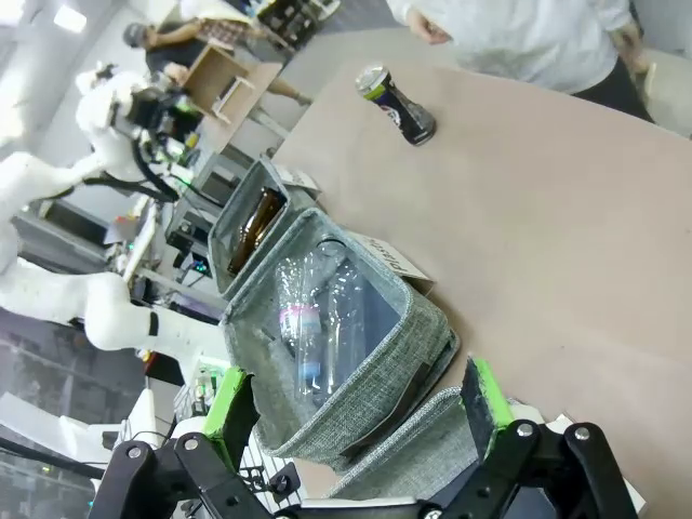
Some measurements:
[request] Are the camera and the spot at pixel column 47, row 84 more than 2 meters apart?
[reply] Yes.
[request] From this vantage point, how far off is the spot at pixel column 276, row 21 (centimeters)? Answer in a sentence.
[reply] The depth of the spot at pixel column 276, row 21 is 417.5 centimeters.
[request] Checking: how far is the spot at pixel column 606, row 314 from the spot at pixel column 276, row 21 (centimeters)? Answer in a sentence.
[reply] A string stretched from the spot at pixel column 606, row 314 to the spot at pixel column 276, row 21 would measure 510.1 centimeters.
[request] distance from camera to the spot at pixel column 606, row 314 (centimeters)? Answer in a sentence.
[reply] The range from the camera to the spot at pixel column 606, row 314 is 29.2 centimeters.
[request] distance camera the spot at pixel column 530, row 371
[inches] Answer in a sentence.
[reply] Relative to the camera, the spot at pixel column 530, row 371 sits at a depth of 12.8 inches.
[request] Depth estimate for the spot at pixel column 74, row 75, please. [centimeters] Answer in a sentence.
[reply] In this image, the depth of the spot at pixel column 74, row 75 is roughly 363.3 centimeters.
